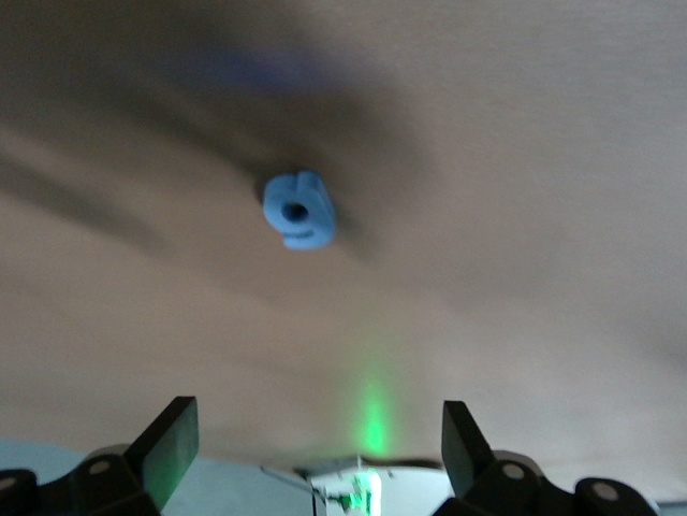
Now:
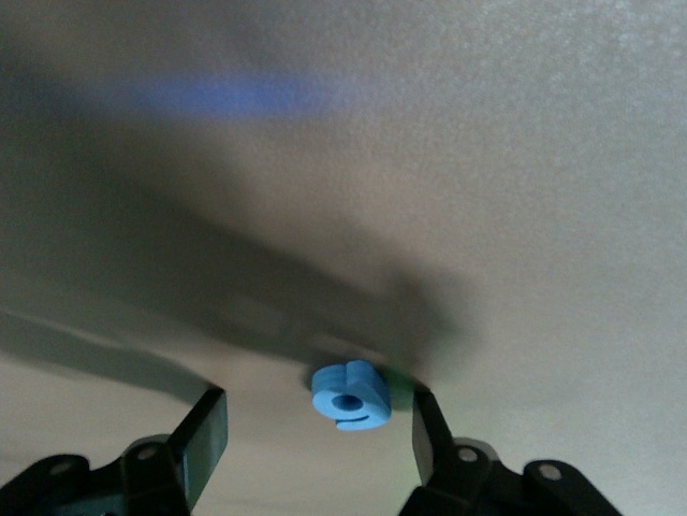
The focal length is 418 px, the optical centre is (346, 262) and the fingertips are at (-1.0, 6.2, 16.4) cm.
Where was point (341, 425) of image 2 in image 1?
[288, 241]
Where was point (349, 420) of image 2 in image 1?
[295, 236]
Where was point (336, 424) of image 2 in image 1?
[283, 239]
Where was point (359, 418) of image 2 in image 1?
[304, 234]
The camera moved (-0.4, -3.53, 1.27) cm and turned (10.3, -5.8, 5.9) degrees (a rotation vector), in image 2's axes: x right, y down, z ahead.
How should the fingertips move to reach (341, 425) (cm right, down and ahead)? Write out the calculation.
In image 1: (288, 241)
Lens distortion: small
Without the rotation = (288, 241) rotated by (-10.3, 5.8, -5.9) degrees = (332, 320)
Parallax in y = 320 − 425 = -105 px
Pixels from centre = 320 − 262 = 58 px
Depth = (focal length × move down − pixels from centre × move ahead) ÷ parallax = (418 × (-3.53) − 58 × 1.27) ÷ (-105) = (-1475.54 − 73.66) ÷ (-105) = -1549.2 ÷ (-105) = 14.8 cm
Right of the camera = (x − centre x) × depth ÷ focal length = (341 − 346) × 14.8 ÷ 418 = -0.2 cm
Down from the camera = (y − centre y) × depth ÷ focal length = (425 − 262) × 14.8 ÷ 418 = 5.8 cm
From the fingertips = (right, down, depth) − fingertips = (-0.2, 5.8, 14.8) − (-1.0, 6.2, 16.4) = (0.8, -0.4, -1.6) cm
Would closing now pinch that exact spot? yes
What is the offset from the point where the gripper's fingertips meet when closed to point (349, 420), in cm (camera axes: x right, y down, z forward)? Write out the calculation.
In image 1: (295, 236)
Lens distortion: small
Without the rotation = (295, 236) rotated by (-10.3, 5.8, -5.9) degrees = (339, 314)
Parallax in y = 314 − 420 = -106 px
Pixels from centre = 314 − 262 = 52 px
Depth = (focal length × move down − pixels from centre × move ahead) ÷ parallax = (418 × (-3.53) − 52 × 1.27) ÷ (-106) = (-1475.54 − 66.04) ÷ (-106) = -1541.58 ÷ (-106) = 14.5 cm
Right of the camera = (x − centre x) × depth ÷ focal length = (349 − 346) × 14.5 ÷ 418 = 0.1 cm
Down from the camera = (y − centre y) × depth ÷ focal length = (420 − 262) × 14.5 ÷ 418 = 5.5 cm
From the fingertips = (right, down, depth) − fingertips = (0.1, 5.5, 14.5) − (-1.0, 6.2, 16.4) = (1.1, -0.7, -1.9) cm
Would closing now pinch that exact spot? yes
